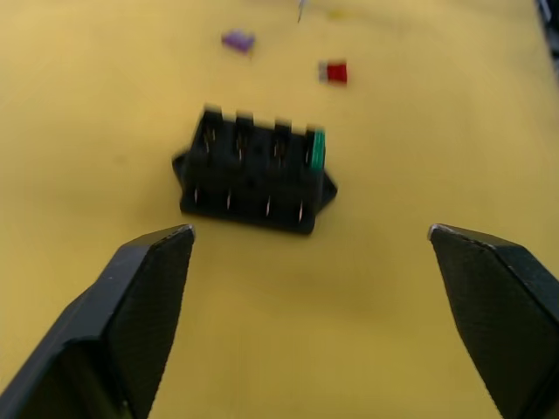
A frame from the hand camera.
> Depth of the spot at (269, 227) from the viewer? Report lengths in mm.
163mm.
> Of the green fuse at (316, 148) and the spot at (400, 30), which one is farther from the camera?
The spot at (400, 30).
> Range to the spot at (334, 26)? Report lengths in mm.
256mm.
